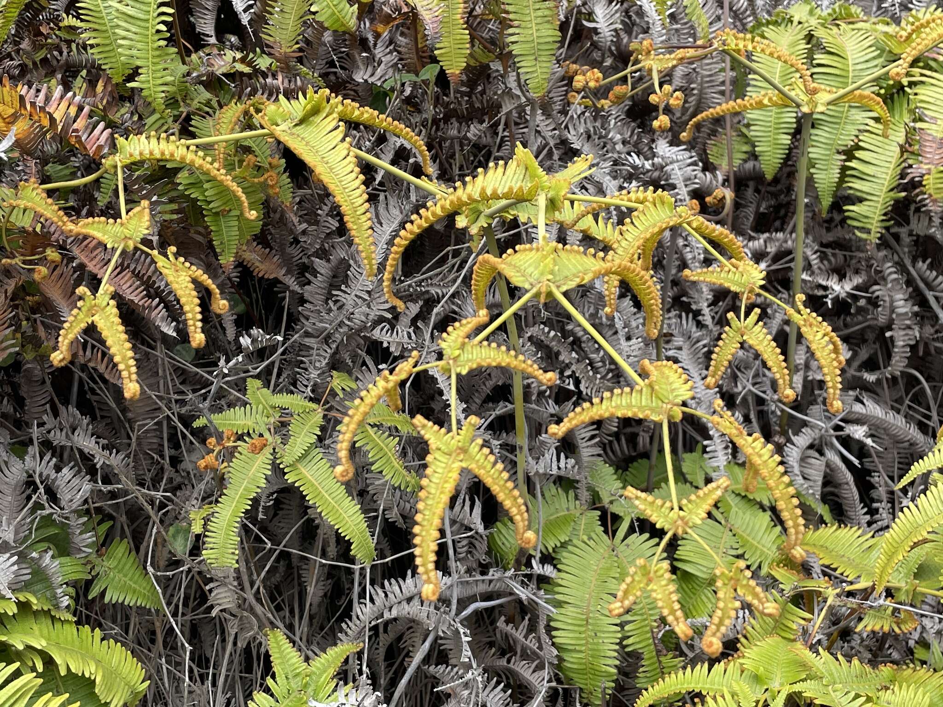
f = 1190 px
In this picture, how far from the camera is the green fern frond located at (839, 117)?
Somewhere near 1.19 metres.
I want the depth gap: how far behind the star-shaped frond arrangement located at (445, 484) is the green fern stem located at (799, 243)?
I'd say 0.30 metres.
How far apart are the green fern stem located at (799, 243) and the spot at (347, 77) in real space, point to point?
Roughly 0.47 metres.
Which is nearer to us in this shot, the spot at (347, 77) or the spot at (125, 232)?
That's the spot at (125, 232).
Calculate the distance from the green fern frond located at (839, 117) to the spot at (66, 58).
About 0.75 metres.
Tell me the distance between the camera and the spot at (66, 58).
Depth: 1.10 metres.
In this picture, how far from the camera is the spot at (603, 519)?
It's roughly 1.16 metres from the lens.
